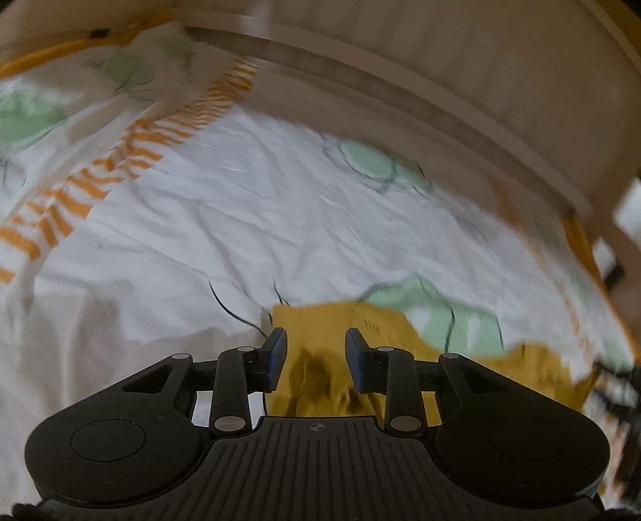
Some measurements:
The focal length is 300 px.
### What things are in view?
A black gripper, a mustard-yellow cloth item, a white patterned sheet and a pale curved panel are in view.

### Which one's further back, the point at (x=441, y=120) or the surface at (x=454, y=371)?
The point at (x=441, y=120) sits farther back.

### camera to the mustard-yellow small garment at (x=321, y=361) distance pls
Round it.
That's 20 centimeters.

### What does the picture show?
A black two-fingered gripper reaches toward a crumpled mustard-yellow cloth item on a white sheet with green and orange patterns, with a pale curved panel behind it.

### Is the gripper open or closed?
The gripper is open, with a gap between its two black fingers.

